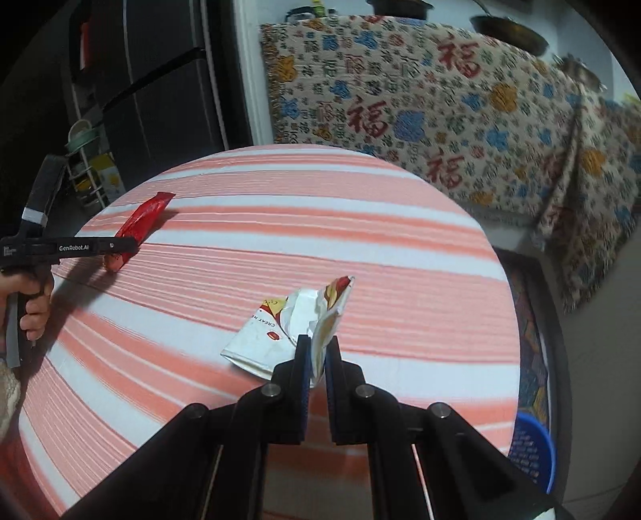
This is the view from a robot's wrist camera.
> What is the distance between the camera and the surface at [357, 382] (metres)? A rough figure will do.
approximately 0.08 m
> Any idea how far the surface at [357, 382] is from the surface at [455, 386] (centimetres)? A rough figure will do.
approximately 10 cm
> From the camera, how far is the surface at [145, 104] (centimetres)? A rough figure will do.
approximately 62 cm
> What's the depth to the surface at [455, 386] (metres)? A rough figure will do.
approximately 0.13 m
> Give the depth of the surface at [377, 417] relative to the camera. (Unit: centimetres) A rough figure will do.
approximately 6 cm
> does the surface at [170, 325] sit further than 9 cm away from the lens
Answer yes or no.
yes
